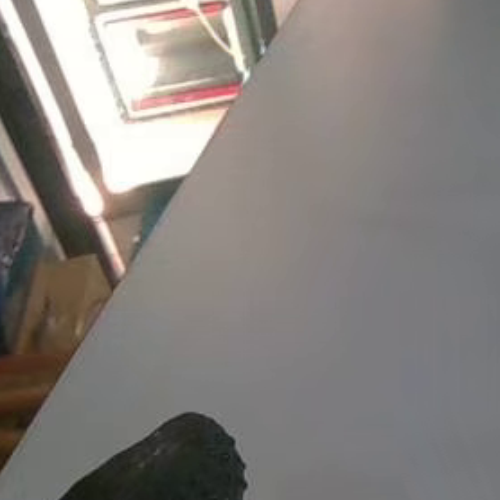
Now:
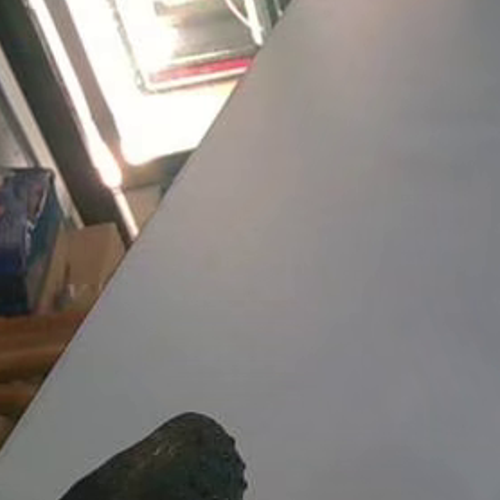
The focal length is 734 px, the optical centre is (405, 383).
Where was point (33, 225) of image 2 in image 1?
[11, 260]
